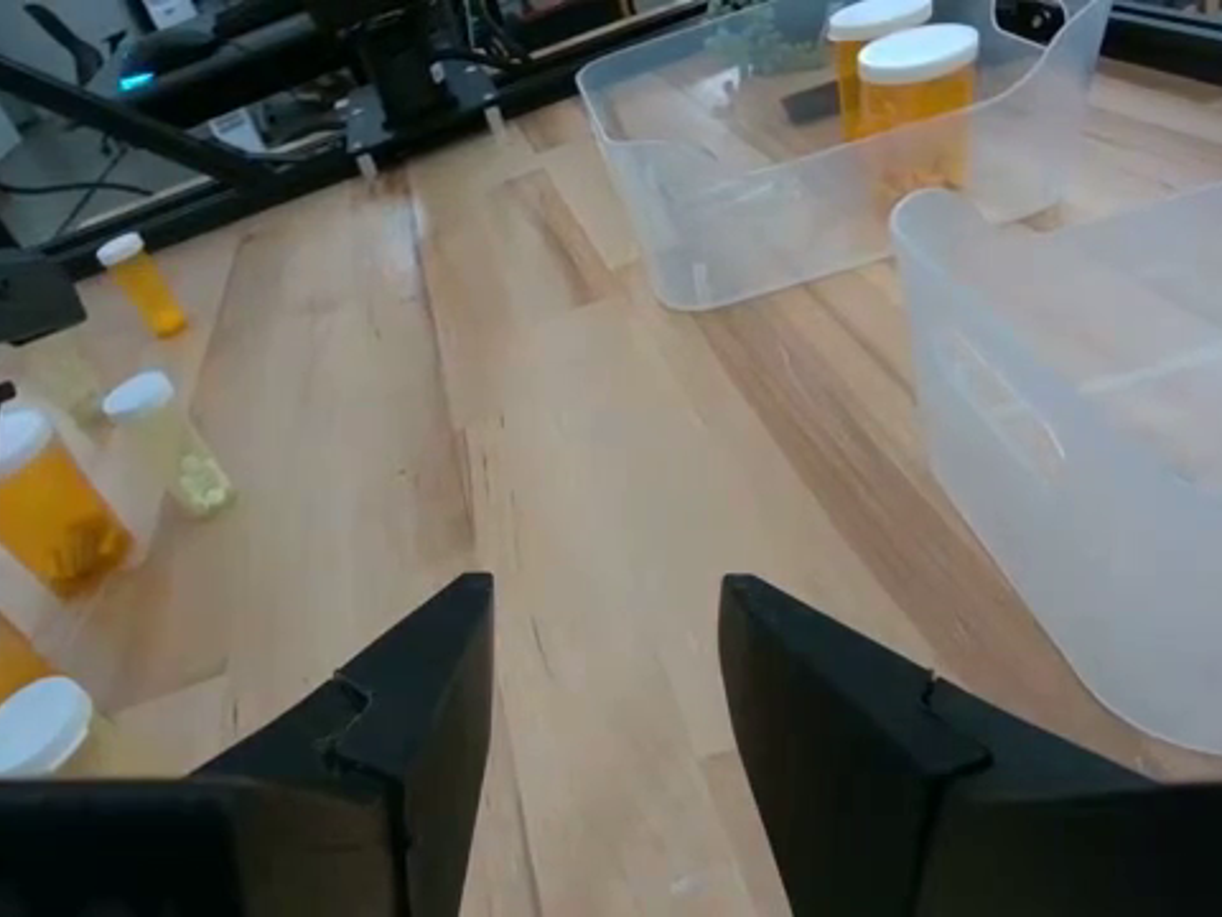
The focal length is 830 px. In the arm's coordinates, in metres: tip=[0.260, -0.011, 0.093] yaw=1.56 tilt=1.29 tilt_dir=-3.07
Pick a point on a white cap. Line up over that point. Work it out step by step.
White cap: pixel (31, 734)
Going straight down, the gripper lands: below the picture
Gap right in the picture: about -0.149 m
Gap up in the picture: about 0.038 m
Picture right, in the arm's axes = (cos(yaw), sin(yaw)) = (cos(1.56), sin(1.56)) = (0.011, 1.000)
Picture up, in the arm's axes = (-sin(yaw), cos(yaw)) = (-1.000, 0.011)
Move = gap right * picture right + gap up * picture up = -0.149 * (0.011, 1.000) + 0.038 * (-1.000, 0.011) = (-0.040, -0.149) m
New position = tip + move = (0.260, -0.011) + (-0.040, -0.149) = (0.220, -0.160) m
Distance to move = sqrt((-0.040)^2 + (-0.149)^2) = 0.154 m
Lined up to begin with (within 0.02 m)? 0.154 >= 0.02, so no
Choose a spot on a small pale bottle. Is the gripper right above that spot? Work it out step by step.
Small pale bottle: pixel (146, 408)
Going straight down, the gripper lands: below the picture
Gap right in the picture: about -0.185 m
Gap up in the picture: about 0.191 m
Picture right, in the arm's axes = (cos(yaw), sin(yaw)) = (cos(1.56), sin(1.56)) = (0.011, 1.000)
Picture up, in the arm's axes = (-sin(yaw), cos(yaw)) = (-1.000, 0.011)
Move = gap right * picture right + gap up * picture up = -0.185 * (0.011, 1.000) + 0.191 * (-1.000, 0.011) = (-0.193, -0.183) m
New position = tip + move = (0.260, -0.011) + (-0.193, -0.183) = (0.067, -0.194) m
Distance to move = sqrt((-0.193)^2 + (-0.183)^2) = 0.266 m
Lined up (within 0.02 m)? 0.266 >= 0.02, so no
